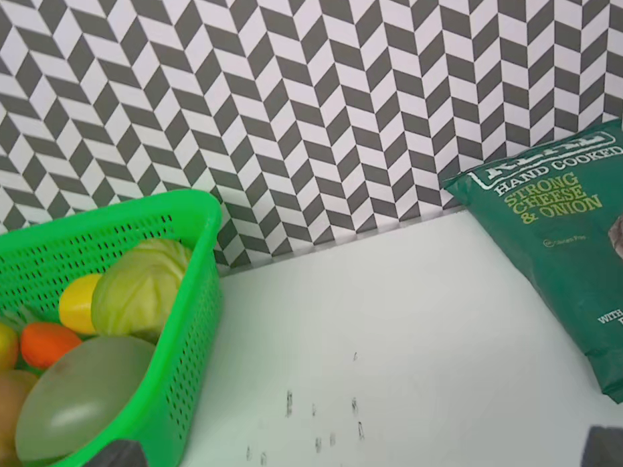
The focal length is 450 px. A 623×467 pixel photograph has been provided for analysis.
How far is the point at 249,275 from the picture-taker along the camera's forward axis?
18.48 inches

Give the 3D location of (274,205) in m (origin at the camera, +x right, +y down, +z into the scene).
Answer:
(-0.037, -0.029, 0.473)

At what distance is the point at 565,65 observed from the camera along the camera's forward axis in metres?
0.405

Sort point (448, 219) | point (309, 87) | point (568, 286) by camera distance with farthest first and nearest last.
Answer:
1. point (448, 219)
2. point (309, 87)
3. point (568, 286)

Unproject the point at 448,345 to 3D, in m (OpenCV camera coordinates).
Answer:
(0.106, 0.078, 0.350)

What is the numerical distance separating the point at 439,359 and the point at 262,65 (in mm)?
272

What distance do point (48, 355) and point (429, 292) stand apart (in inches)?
13.26

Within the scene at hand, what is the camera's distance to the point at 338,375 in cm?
35.7

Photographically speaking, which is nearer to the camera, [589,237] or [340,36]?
[589,237]

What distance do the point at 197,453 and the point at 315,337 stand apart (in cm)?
11.9

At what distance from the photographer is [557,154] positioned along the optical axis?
1.360 feet

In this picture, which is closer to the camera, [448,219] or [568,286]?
[568,286]

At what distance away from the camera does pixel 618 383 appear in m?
0.270

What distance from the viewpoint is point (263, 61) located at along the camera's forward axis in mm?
392

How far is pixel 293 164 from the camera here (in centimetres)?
44.8

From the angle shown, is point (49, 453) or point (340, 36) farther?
point (340, 36)

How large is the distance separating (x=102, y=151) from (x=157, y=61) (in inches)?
4.12

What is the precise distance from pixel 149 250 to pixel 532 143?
383mm

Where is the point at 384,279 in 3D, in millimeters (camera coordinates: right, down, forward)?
(69, 38, 420)

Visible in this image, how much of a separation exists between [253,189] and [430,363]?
0.231 meters

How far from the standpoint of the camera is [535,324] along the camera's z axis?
340mm

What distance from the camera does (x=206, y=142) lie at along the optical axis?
1.416 ft

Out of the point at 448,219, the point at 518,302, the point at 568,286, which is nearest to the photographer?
the point at 568,286
